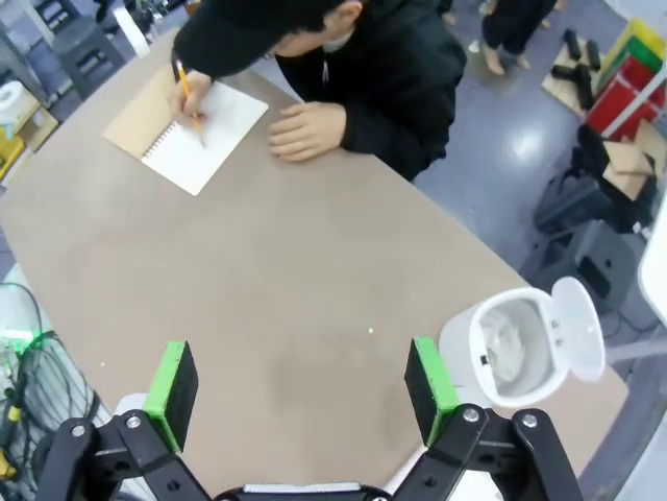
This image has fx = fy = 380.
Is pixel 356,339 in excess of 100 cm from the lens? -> No
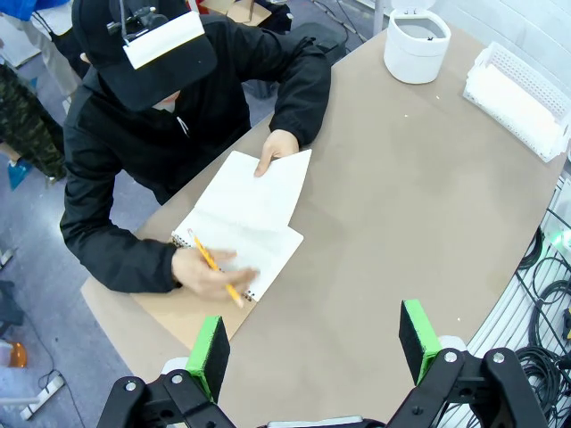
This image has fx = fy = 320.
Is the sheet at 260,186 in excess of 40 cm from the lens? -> Yes
